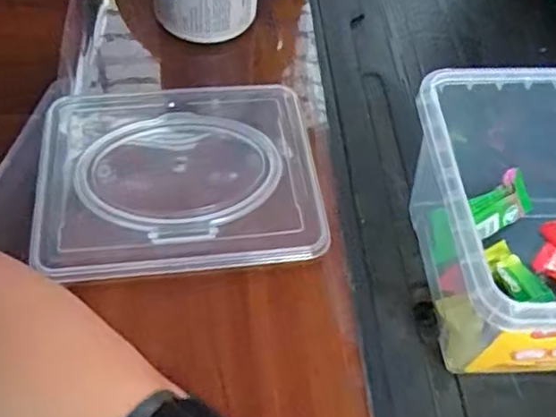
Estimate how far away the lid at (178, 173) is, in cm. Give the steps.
Endpoints: (35, 195), (316, 169)
Actual span ≈ 19.8 cm
Span in the image = √((316 − 35)² + (195 − 169)²) = 282 px
Focal length ≈ 640 px
Distance = focal length × actual span ÷ span in the image = 640 × 19.8 ÷ 282 = 44.9 cm
